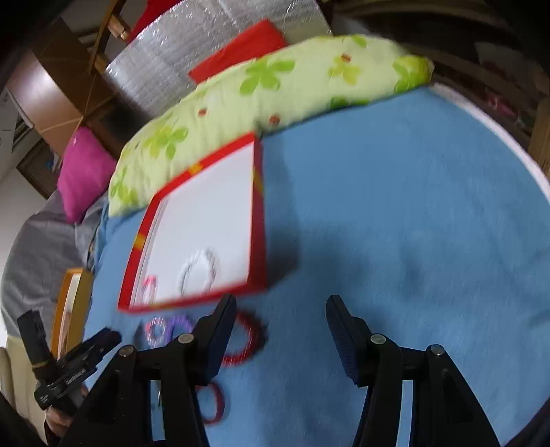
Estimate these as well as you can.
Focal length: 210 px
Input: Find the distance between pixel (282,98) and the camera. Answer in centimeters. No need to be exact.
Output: 28
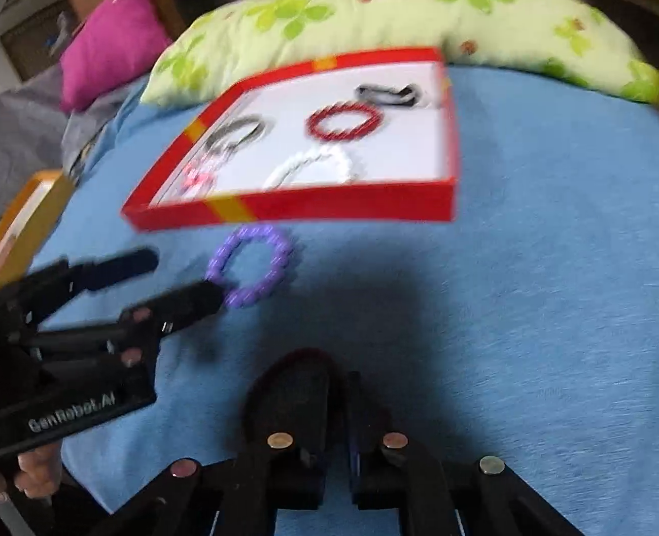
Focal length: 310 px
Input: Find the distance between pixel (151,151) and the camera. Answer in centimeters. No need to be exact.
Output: 39
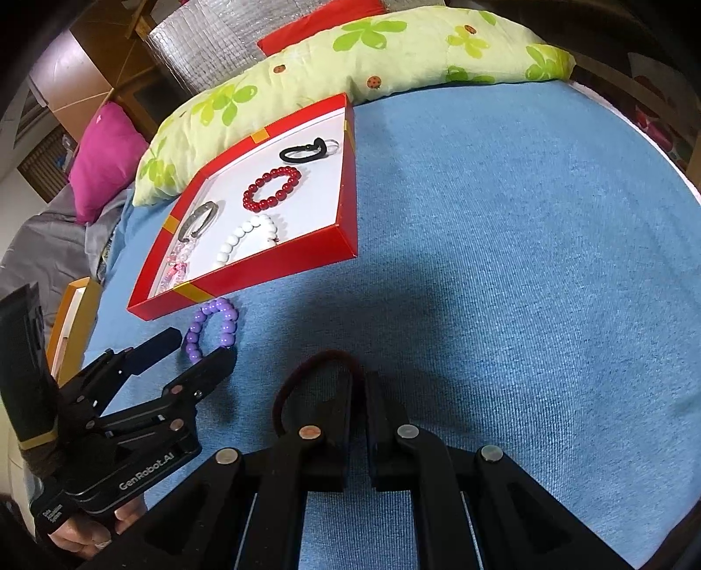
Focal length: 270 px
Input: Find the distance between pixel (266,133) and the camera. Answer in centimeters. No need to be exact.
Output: 31
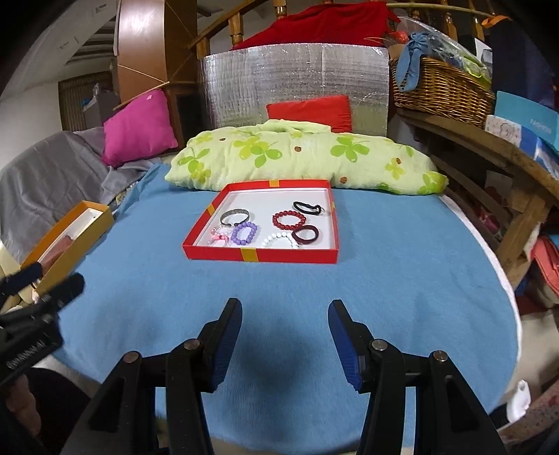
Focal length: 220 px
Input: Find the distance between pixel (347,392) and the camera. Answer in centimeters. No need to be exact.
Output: 19
